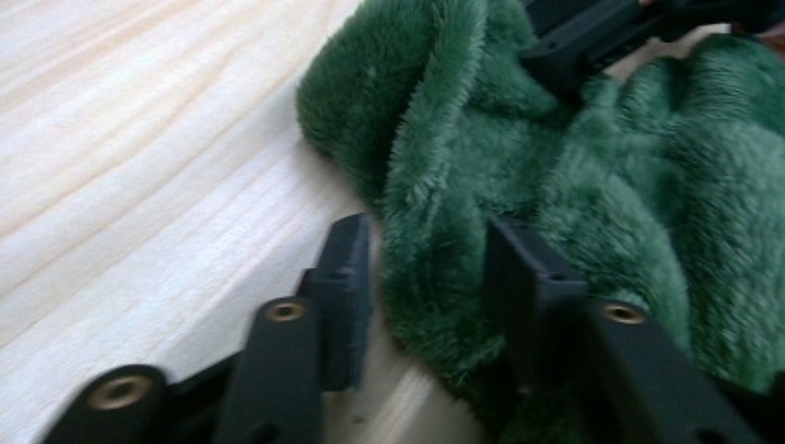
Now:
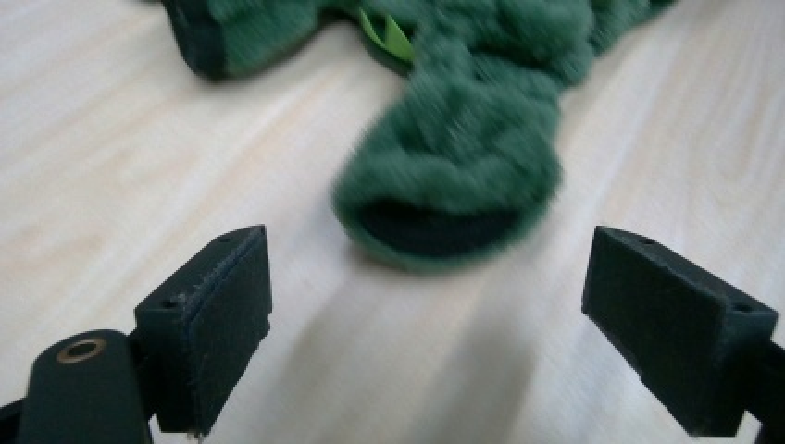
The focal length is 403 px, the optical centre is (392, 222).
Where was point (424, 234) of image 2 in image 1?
moved
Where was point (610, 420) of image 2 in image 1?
out of view
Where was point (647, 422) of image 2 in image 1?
out of view
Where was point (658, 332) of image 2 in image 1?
on the gripper
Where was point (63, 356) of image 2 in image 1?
on the gripper
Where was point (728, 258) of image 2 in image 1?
out of view
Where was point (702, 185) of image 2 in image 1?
out of view
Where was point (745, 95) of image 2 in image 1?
out of view
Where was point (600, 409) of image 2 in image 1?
out of view
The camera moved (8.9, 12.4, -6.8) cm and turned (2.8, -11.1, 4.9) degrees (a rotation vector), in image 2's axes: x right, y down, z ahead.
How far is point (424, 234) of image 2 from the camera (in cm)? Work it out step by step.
In image 1: it moved, so can't triangulate
Estimated depth ~ 11.6 cm
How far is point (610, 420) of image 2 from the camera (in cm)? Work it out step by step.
In image 1: out of view, so can't triangulate
Estimated depth ~ 10.9 cm
